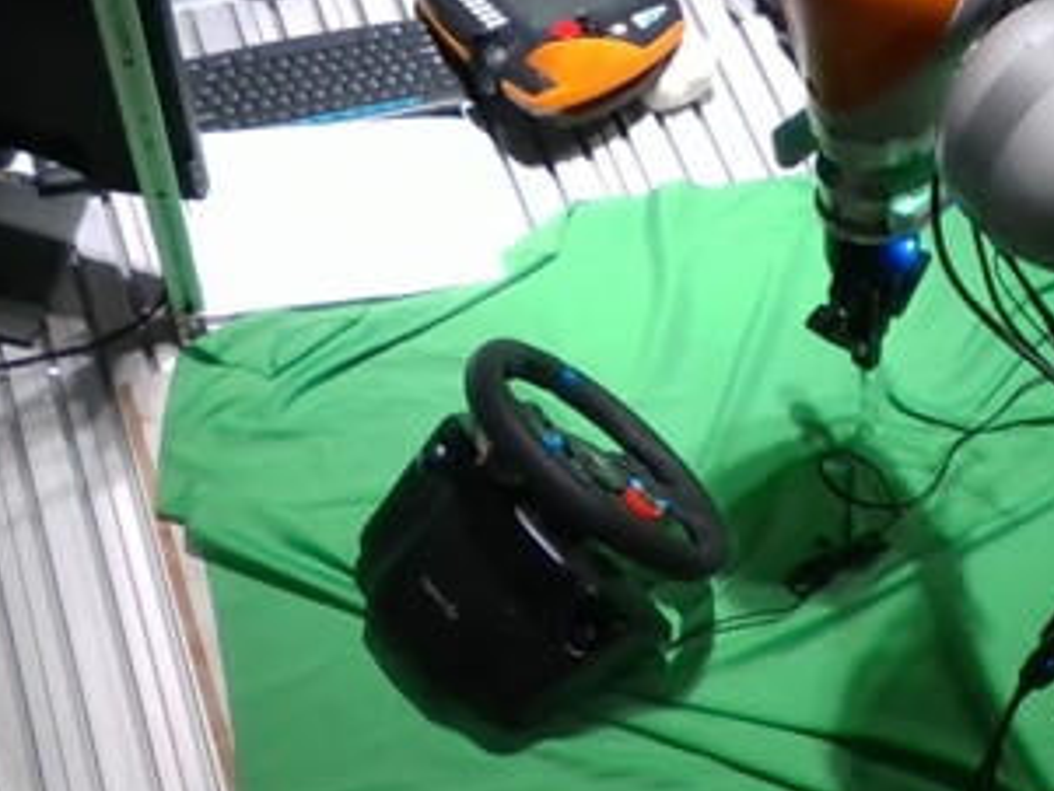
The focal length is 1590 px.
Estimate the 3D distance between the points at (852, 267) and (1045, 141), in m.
0.349
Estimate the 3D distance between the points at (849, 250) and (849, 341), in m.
0.090
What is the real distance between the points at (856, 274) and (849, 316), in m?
0.076
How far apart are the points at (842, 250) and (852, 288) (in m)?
0.036
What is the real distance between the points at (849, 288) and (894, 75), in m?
0.223
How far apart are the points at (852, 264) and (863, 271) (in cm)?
1.0
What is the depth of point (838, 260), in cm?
122.7
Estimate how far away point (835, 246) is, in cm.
122.0
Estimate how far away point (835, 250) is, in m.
1.223
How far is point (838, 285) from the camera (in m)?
1.249
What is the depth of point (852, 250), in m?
1.206
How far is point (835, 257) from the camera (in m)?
1.229
